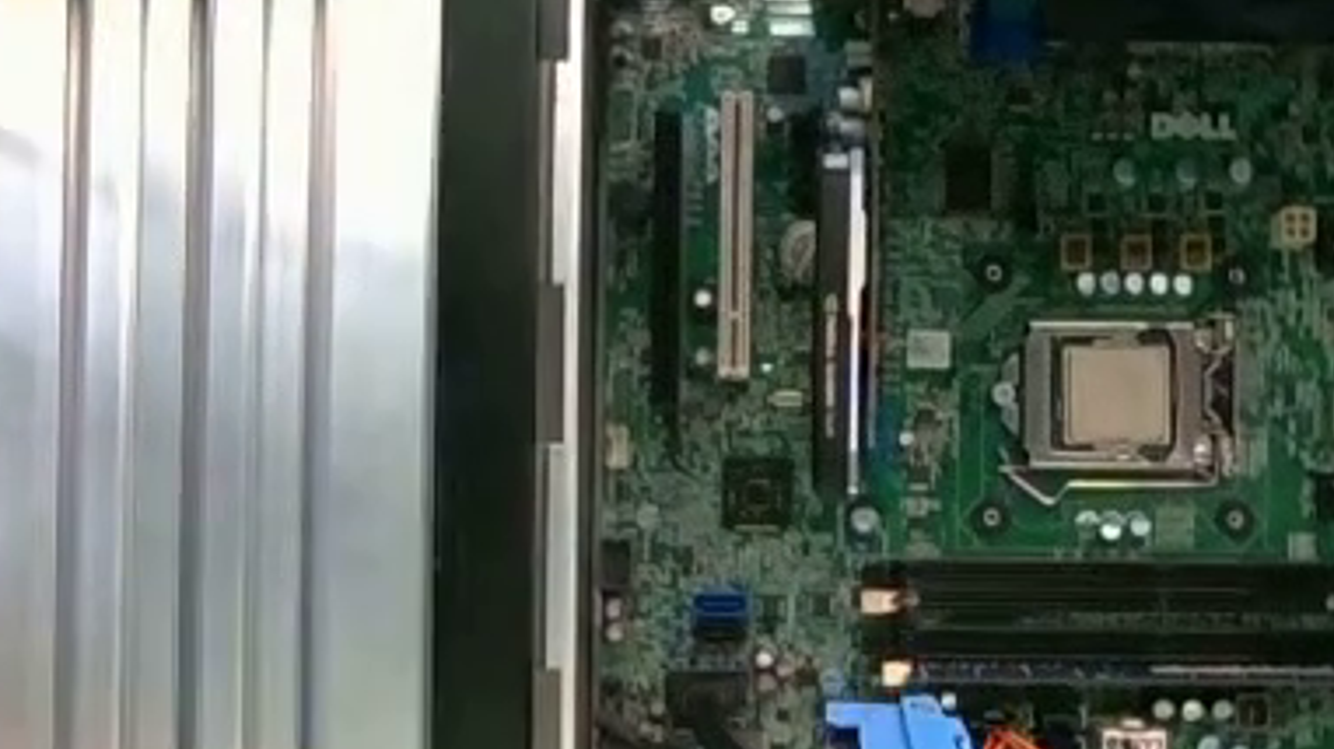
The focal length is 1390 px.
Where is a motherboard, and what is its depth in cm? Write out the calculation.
Pixel: (1003, 351)
Endpoints: (979, 719), (1014, 55)
Size in pixels = √((1014 - 979)² + (719 - 55)²) = 665 px
True size ≈ 20.2 cm
Distance = focal length · true size / size in pixels = 1390 · 20.2 / 665 = 42.2 cm
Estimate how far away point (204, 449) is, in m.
0.44
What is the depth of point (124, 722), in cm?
44.4
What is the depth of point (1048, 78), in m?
0.43
